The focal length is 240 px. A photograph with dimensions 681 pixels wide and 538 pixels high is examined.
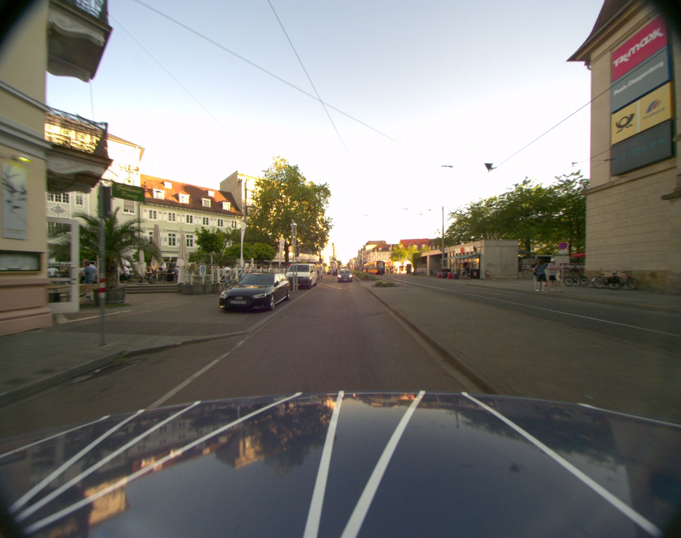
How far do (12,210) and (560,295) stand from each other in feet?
64.3

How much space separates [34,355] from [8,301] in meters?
1.86

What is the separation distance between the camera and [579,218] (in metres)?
31.8

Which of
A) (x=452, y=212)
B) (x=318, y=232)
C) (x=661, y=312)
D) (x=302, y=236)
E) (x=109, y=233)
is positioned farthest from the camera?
(x=452, y=212)

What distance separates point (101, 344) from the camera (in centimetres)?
527

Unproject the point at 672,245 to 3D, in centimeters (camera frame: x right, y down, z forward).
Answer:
(1619, -130, 1171)

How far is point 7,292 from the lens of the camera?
5205 mm

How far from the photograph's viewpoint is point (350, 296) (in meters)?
13.9

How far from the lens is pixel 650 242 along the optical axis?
1369 centimetres

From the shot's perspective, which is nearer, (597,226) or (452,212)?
(597,226)

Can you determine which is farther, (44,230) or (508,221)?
(508,221)

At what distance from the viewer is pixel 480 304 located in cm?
998

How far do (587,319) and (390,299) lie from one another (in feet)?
20.9

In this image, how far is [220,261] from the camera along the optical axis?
26540 millimetres

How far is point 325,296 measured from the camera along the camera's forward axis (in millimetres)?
14119

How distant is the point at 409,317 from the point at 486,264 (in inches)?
1014

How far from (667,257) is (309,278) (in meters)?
20.6

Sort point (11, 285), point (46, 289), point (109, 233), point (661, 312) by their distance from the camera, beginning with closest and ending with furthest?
point (11, 285), point (46, 289), point (661, 312), point (109, 233)

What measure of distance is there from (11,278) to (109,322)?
2354mm

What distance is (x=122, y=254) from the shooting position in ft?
34.5

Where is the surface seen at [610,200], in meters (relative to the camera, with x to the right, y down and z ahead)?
(17.72, -4.66, 15.76)

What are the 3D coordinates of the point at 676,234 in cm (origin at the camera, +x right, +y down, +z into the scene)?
(1621, -177, 1157)

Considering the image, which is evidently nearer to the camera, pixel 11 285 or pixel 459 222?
pixel 11 285
